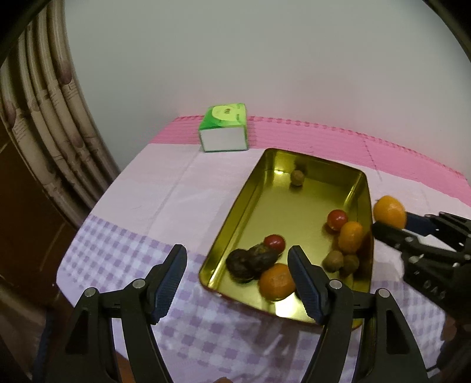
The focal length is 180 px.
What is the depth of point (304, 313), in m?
0.17
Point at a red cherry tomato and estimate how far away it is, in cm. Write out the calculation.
Location: (274, 242)
Edges: (266, 236), (285, 247)
Size in the image = sqrt((285 - 266)**2 + (247 - 236)**2) = 22 px
Actual size ~ 2.6 cm
Distance = focal length * actual size / size in the image = 180 * 2.6 / 22 = 21.3 cm
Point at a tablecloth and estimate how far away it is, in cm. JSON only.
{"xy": [165, 188], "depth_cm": 31.7}
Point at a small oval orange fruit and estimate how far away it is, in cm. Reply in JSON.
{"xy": [350, 237], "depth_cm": 18.5}
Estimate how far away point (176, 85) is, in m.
0.46
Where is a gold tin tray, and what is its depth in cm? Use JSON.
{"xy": [241, 206], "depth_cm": 24.4}
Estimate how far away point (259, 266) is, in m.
0.18
